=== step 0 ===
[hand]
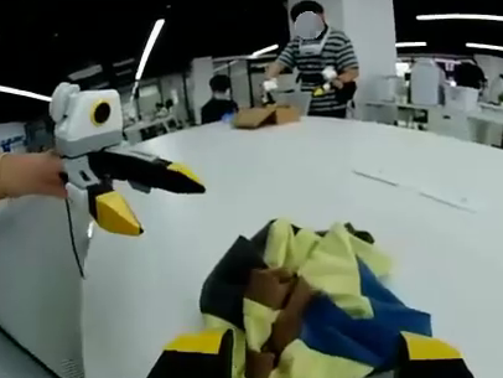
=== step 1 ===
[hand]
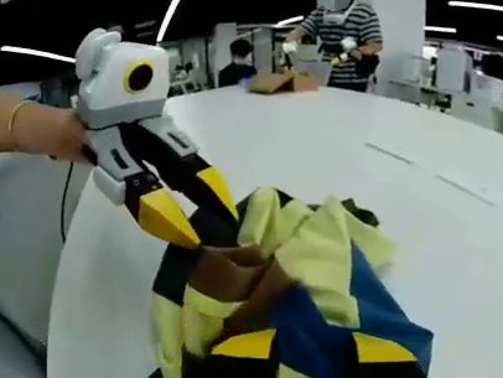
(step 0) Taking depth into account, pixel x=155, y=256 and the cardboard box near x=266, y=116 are 1.06 metres apart.
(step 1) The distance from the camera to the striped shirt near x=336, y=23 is 1.25 metres.
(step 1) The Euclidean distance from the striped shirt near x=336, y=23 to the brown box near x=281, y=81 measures 0.54 metres.
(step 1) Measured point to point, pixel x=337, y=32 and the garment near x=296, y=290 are 1.56 metres apart.
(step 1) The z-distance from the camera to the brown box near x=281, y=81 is 1.21 metres.
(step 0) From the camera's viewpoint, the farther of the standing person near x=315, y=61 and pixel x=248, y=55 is pixel x=248, y=55.
